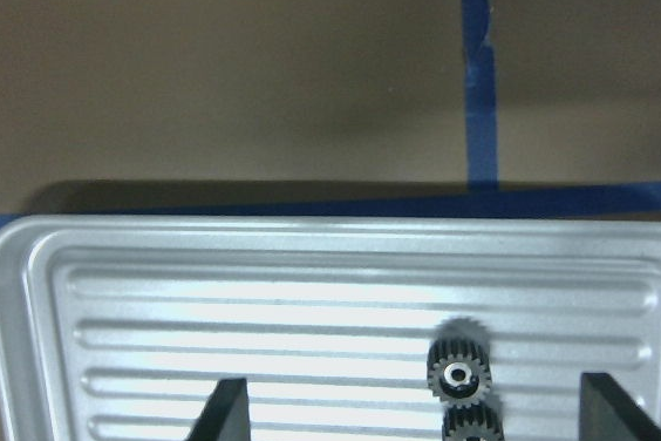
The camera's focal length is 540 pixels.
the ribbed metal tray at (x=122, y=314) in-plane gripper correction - 10.4 cm left and 1.0 cm up
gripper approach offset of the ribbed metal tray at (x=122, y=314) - 4.1 cm
